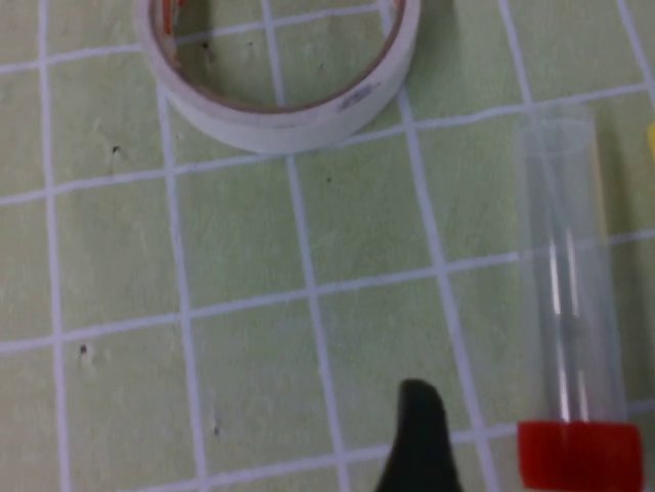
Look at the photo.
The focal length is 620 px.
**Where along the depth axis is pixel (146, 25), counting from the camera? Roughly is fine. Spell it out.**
One hundred ninety-seven millimetres.

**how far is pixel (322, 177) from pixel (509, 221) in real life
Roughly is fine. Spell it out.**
Sixty-one millimetres.

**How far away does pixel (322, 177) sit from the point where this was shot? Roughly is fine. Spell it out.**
Two hundred two millimetres.

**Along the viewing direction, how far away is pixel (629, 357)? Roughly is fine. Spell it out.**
One hundred eighty-two millimetres.

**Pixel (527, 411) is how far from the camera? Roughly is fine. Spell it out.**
One hundred seventy-seven millimetres.

